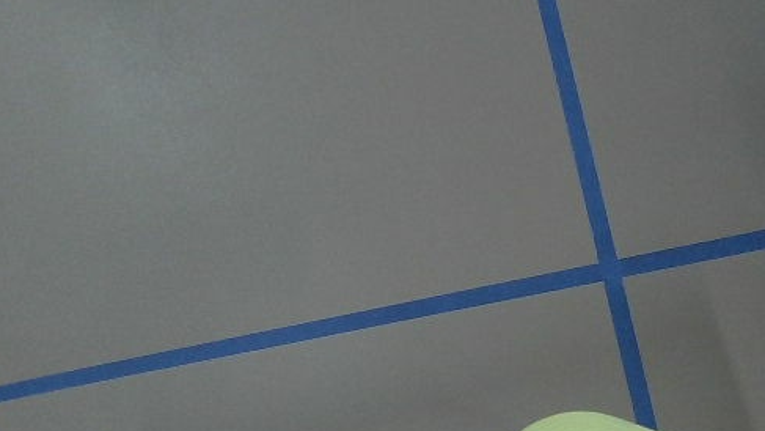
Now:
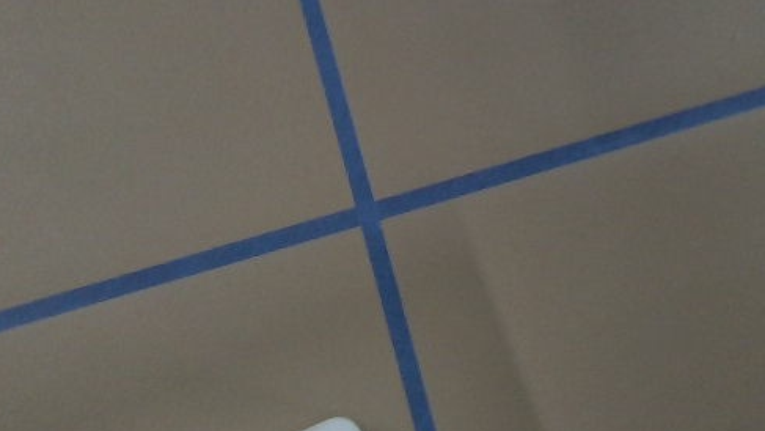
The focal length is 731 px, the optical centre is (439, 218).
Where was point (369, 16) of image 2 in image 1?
[623, 82]
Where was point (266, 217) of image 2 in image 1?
[515, 266]
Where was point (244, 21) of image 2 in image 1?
[505, 83]
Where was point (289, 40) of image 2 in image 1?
[546, 102]
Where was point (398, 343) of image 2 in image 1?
[632, 394]
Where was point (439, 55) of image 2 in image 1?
[689, 122]
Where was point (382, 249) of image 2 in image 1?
[622, 304]
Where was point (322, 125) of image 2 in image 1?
[572, 183]
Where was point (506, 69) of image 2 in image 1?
[758, 139]
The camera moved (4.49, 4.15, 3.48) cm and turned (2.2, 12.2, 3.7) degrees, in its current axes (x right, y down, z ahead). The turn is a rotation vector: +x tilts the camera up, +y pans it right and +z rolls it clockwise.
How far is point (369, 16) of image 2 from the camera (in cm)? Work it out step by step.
In image 1: (623, 82)
Lens distortion: small
Corrected for the turn = (623, 82) rotated by (-2.2, -12.2, -3.7) degrees = (455, 108)
Shift in y = 108 - 16 = 92 px
Pixels from centre = 108 - 218 = -110 px
Depth = (focal length * move down - pixels from centre * move ahead) / shift = (731 * 4.15 - (-110) * 3.48) / 92 = (3033.65 - (-382.8)) / 92 = 3416.45 / 92 = 37.1 cm
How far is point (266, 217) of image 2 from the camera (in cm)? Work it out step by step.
In image 1: (515, 266)
Lens distortion: small
Corrected for the turn = (515, 266) rotated by (-2.2, -12.2, -3.7) degrees = (363, 294)
Shift in x = 363 - 266 = 97 px
Pixels from centre = 363 - 439 = -76 px
Depth = (focal length * move right - pixels from centre * move ahead) / shift = (731 * 4.49 - (-76) * 3.48) / 97 = (3282.19 - (-264.48)) / 97 = 3546.67 / 97 = 36.6 cm
